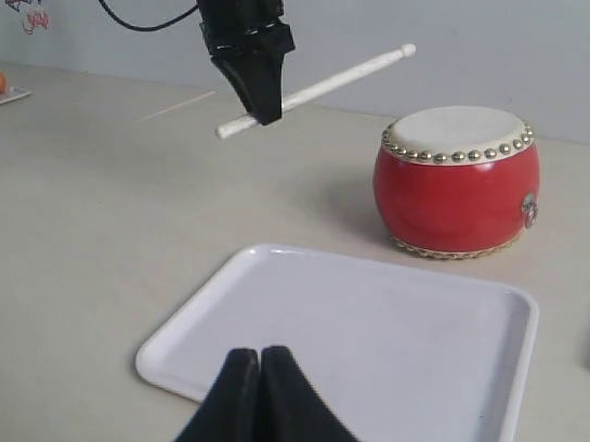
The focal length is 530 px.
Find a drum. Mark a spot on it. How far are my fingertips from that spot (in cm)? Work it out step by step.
Where the fingertips would meet: pixel (257, 388), depth ≈ 12.0 cm
Drum: pixel (455, 179), depth ≈ 43.2 cm
Forward = object depth - fingertip depth = 43.2 - 12.0 = 31.2 cm
Right of the fingertips ≈ 16.3 cm
Down from the fingertips ≈ -8.1 cm
Total distance = sqrt(forward^2 + right^2 + down^2) = sqrt(31.2^2 + 16.3^2 + (-8.1)^2) = 36.1 cm
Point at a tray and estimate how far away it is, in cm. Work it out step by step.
Pixel: (417, 356)
Edges: (167, 322), (520, 398)
Apparent size = sqrt((520 - 167)^2 + (398 - 322)^2) = 361 px
Real size ≈ 26.5 cm
Depth = focal length * real size / apparent size = 530 * 26.5 / 361 = 38.9 cm
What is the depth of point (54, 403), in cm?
39.5
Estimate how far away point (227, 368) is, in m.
0.105
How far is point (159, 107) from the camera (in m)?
1.048
